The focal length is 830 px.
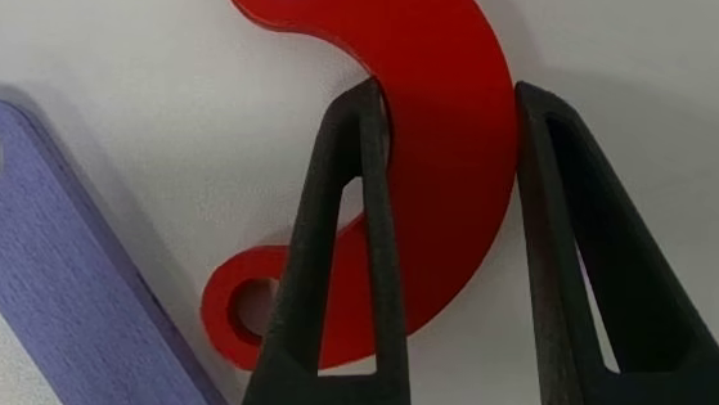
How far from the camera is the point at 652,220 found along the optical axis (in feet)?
0.400

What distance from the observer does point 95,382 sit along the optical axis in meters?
0.120

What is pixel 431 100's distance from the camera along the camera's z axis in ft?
0.374

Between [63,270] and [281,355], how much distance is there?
1.95 inches

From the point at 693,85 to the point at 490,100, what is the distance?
32 millimetres

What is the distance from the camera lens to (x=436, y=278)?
4.68 inches

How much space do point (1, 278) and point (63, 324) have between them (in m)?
0.011

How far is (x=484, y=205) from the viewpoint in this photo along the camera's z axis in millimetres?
116

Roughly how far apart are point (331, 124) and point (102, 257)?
0.037m

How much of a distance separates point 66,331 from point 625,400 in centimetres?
7.9

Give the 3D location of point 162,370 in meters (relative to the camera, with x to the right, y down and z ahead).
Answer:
(-0.027, 0.023, 0.118)

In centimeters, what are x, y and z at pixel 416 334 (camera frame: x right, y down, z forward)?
(0.9, 1.9, 12.4)

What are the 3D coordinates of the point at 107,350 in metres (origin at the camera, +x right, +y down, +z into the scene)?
(-0.035, 0.021, 0.119)

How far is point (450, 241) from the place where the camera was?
117mm

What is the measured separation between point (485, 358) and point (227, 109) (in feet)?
0.174

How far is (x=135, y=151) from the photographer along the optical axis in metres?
0.125

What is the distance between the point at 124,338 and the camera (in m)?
0.119

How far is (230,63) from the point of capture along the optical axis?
12.4cm
